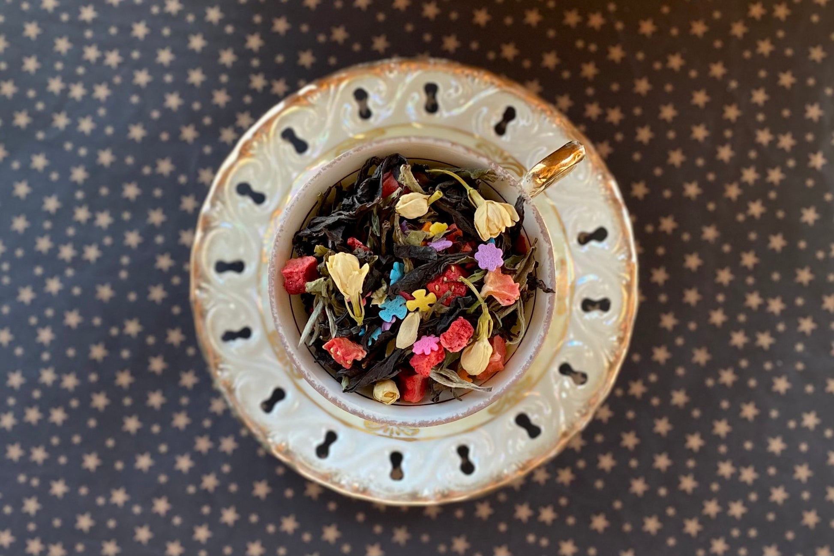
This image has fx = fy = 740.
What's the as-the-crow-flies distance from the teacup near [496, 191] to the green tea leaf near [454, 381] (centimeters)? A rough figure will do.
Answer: 6 centimeters
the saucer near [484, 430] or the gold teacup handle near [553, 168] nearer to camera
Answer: the gold teacup handle
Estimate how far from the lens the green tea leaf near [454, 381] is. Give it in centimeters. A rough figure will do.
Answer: 22 centimeters
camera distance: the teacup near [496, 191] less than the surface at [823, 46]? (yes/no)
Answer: yes
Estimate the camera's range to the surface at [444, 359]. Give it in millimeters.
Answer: 222 millimeters
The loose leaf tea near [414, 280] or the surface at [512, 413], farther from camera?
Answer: the surface at [512, 413]
